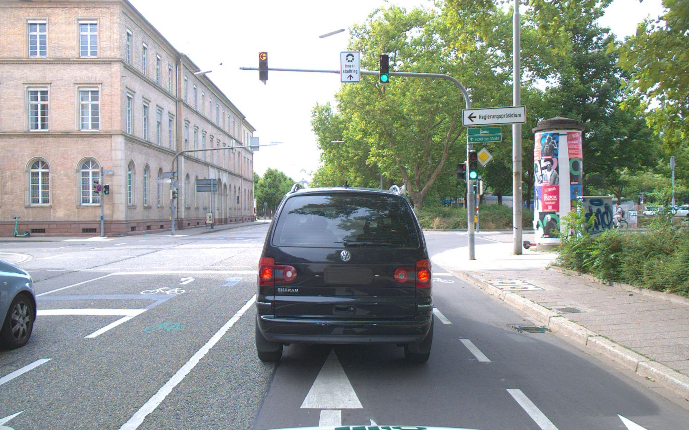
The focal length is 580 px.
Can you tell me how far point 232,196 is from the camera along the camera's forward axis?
7012 cm

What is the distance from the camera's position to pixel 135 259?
18.6 m

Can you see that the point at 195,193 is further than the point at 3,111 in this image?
Yes

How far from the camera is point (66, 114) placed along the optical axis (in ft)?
114

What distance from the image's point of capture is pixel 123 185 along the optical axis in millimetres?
34962

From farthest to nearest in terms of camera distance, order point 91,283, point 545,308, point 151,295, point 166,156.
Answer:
1. point 166,156
2. point 91,283
3. point 151,295
4. point 545,308

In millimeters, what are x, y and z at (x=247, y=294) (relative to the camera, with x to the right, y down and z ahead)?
(-1873, 1441, 10548)

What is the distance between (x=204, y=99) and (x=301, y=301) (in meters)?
54.3

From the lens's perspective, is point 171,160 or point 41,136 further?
point 171,160

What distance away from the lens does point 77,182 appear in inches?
1371

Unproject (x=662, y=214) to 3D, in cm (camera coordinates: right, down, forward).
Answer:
(604, 6, 1120)

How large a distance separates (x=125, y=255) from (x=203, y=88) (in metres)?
37.8

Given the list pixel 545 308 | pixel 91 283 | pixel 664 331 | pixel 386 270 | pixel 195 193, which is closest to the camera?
pixel 386 270

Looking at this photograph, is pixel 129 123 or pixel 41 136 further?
pixel 129 123

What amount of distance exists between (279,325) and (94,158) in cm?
3345

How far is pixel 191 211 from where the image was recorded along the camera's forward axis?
50.2 m

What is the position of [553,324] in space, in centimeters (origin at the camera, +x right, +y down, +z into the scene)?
(287, 151, 817)

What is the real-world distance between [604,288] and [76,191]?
106 ft

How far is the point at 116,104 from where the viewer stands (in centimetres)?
3471

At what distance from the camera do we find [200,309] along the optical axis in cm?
885

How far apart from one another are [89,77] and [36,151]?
5.23 m

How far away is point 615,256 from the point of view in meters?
10.6

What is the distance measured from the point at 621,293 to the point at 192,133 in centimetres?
4595
